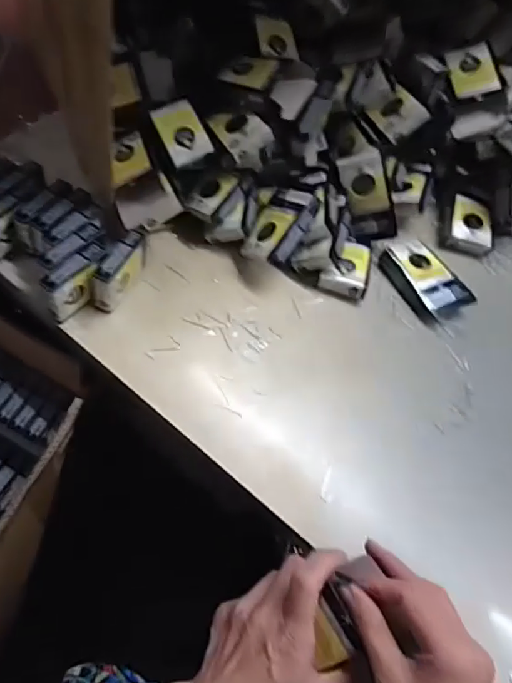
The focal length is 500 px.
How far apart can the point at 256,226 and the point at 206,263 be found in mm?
69

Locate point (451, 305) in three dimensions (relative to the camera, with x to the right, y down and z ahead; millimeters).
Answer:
(202, -43, 576)

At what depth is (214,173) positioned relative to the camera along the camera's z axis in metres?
0.552

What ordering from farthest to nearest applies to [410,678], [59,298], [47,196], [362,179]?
1. [362,179]
2. [47,196]
3. [59,298]
4. [410,678]

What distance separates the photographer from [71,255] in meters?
0.462

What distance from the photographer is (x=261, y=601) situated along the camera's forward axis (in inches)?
14.19

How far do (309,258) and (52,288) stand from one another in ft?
0.898

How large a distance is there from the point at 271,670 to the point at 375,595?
8.4 cm

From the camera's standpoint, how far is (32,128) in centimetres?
63.6

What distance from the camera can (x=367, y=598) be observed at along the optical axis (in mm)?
362

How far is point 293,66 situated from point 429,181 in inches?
9.32

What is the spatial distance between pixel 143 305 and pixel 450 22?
0.511m

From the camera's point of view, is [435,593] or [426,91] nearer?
[435,593]

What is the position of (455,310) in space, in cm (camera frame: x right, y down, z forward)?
(20.7, -3.7, 57.8)

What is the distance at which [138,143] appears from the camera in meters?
0.505

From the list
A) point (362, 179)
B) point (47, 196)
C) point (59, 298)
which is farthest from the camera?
point (362, 179)

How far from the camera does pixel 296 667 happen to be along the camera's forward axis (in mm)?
335

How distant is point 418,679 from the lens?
1.072 feet

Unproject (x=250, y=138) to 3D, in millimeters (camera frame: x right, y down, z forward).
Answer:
(-10, -214, 513)

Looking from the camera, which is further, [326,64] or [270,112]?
[326,64]

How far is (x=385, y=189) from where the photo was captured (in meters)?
0.568

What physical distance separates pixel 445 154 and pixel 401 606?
1.699 ft
